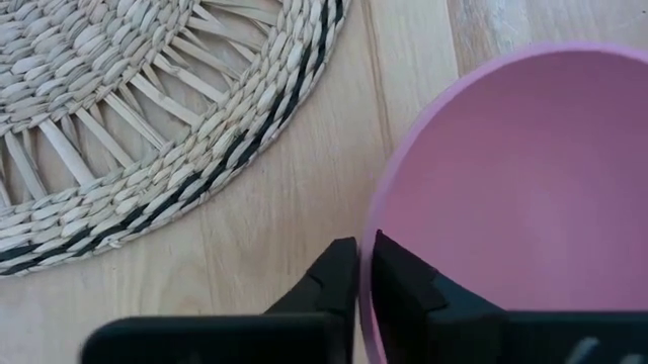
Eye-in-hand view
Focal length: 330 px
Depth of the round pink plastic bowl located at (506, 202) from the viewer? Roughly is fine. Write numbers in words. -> fourteen centimetres
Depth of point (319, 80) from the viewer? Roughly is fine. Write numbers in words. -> sixteen centimetres
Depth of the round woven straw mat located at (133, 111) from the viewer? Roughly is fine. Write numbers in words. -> fifteen centimetres
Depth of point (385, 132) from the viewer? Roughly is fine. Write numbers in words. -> seventeen centimetres
